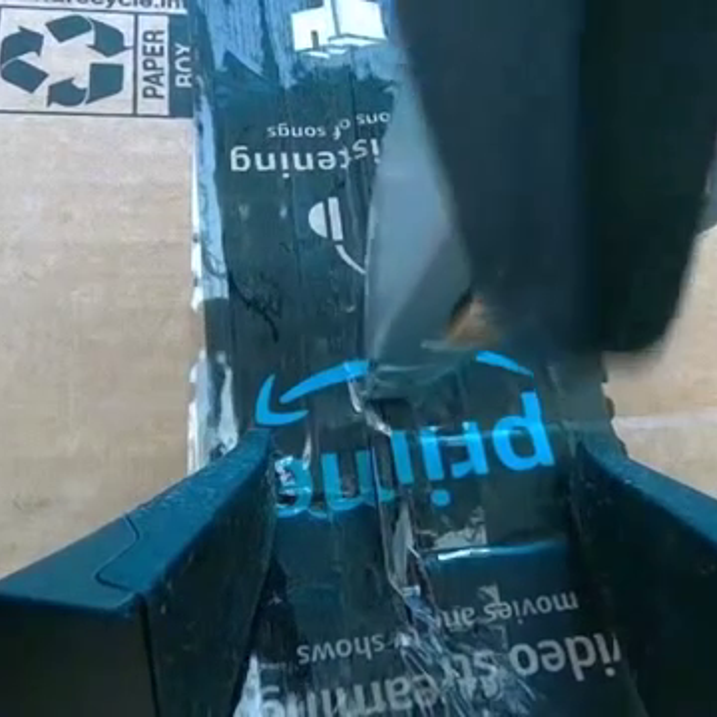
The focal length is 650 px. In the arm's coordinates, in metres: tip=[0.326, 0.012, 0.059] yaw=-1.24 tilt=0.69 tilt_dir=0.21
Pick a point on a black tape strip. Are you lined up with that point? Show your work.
Black tape strip: pixel (301, 299)
Going straight down, the gripper lands at: (404, 479)
Error right in the image ≈ -0.019 m
Error up in the image ≈ 0.035 m
Image right, in the arm's axes = (cos(yaw), sin(yaw)) = (cos(-1.24), sin(-1.24)) = (0.325, -0.946)
Image up, in the arm's axes = (-sin(yaw), cos(yaw)) = (0.946, 0.325)
Move = error right × image right + error up × image up = -0.019 × (0.325, -0.946) + 0.035 × (0.946, 0.325) = (0.027, 0.029) m
Target = tip + move = (0.326, 0.012) + (0.027, 0.029) = (0.353, 0.041) m
Distance to move = √(0.027² + 0.029²) = 0.040 m
Lined up (within 0.02 m)? 0.040 ≥ 0.02, so no
